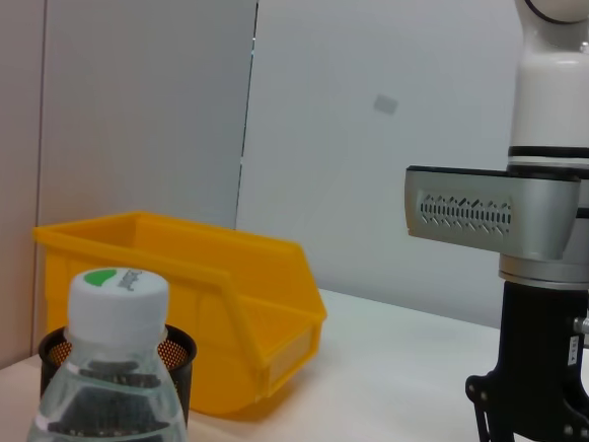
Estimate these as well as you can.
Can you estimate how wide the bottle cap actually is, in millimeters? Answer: 31 millimeters
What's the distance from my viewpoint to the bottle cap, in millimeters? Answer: 194 millimeters
